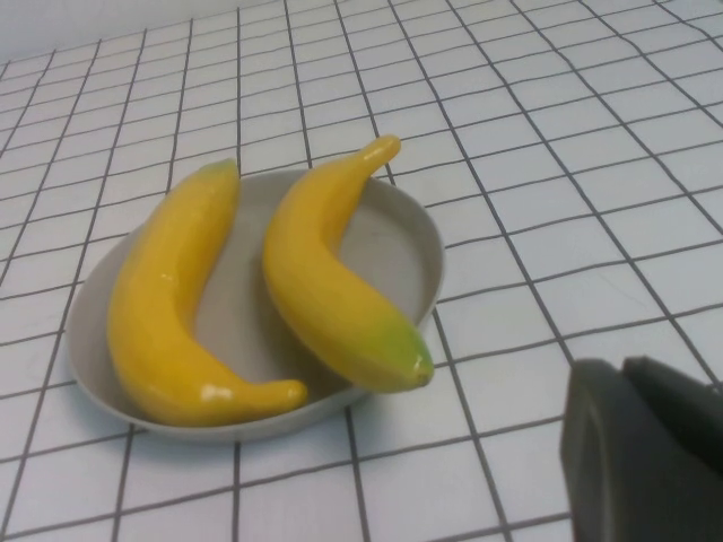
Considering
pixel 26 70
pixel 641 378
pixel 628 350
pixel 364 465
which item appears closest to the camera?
pixel 641 378

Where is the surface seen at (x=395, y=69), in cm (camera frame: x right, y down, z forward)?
(3.1, -18.1, 57.4)

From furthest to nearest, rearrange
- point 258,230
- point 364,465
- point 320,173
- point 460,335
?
point 258,230
point 320,173
point 460,335
point 364,465

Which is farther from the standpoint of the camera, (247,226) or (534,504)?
(247,226)

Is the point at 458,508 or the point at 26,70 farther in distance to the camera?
the point at 26,70

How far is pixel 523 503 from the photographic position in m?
0.256

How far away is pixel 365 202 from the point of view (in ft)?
1.341

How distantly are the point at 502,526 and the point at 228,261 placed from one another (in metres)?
0.227

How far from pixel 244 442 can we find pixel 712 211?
0.265 meters

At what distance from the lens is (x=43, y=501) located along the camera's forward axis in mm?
302

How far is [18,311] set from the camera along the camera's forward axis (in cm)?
41.8

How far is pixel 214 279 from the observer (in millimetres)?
395

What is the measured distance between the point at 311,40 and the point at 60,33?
1.048 ft

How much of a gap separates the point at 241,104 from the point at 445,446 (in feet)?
1.300

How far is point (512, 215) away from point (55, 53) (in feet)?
2.077

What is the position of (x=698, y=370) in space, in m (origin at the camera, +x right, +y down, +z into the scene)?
(0.142, 0.036, 0.289)

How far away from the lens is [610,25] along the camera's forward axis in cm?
55.6

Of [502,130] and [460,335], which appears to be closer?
[460,335]

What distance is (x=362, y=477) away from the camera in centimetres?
27.8

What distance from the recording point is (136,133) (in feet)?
1.903

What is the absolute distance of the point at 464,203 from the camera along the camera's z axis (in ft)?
1.339

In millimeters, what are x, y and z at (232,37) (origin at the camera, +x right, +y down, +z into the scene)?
(-132, -257, 715)

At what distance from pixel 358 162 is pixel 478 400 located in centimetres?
17.0
